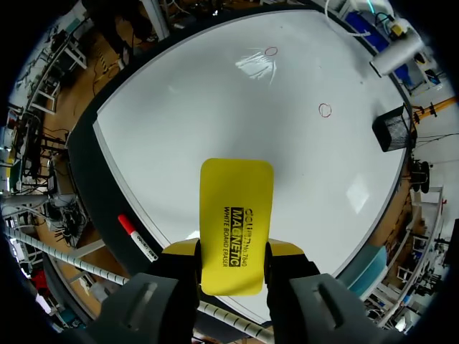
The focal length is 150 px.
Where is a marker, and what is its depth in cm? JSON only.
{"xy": [137, 237], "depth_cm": 19.5}
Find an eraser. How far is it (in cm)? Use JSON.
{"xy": [236, 218], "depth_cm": 9.2}
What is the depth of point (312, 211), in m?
0.206
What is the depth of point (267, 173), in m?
0.096
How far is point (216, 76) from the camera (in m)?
0.215
